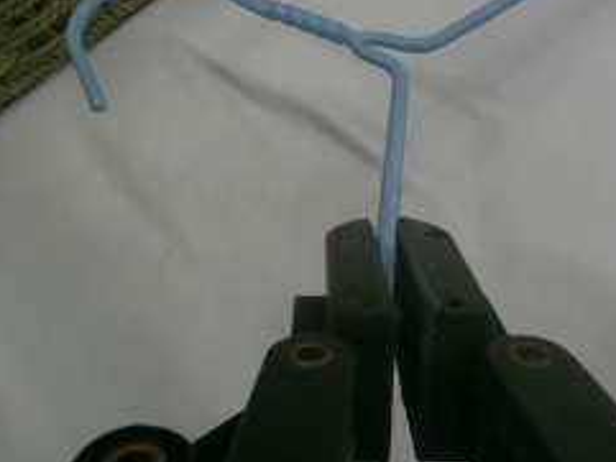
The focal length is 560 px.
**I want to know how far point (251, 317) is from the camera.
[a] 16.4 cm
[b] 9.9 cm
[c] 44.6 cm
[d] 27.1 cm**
[a] 16.4 cm

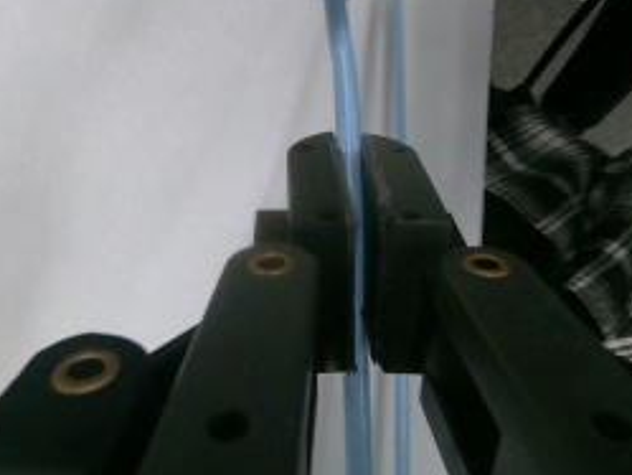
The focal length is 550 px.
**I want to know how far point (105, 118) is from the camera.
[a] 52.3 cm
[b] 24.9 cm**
[b] 24.9 cm

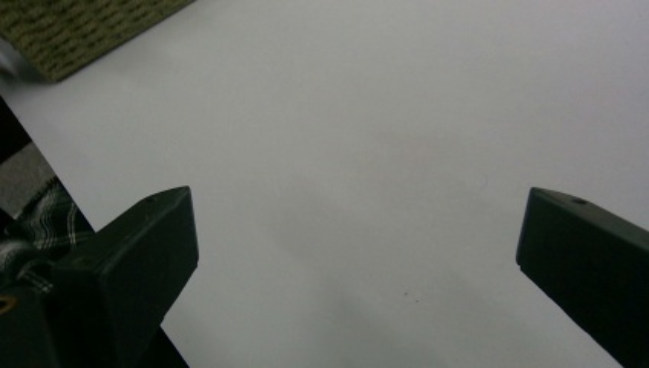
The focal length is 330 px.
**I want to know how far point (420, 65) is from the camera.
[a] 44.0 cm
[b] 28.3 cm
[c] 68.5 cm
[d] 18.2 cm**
[b] 28.3 cm

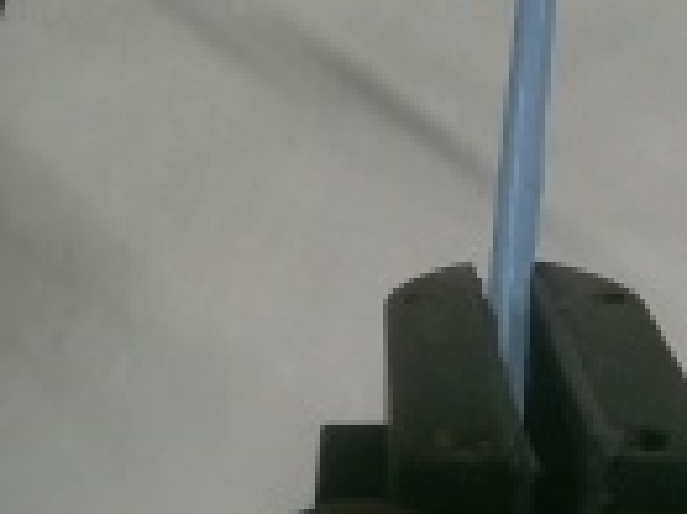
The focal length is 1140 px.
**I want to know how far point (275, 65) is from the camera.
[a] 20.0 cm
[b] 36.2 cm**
[a] 20.0 cm

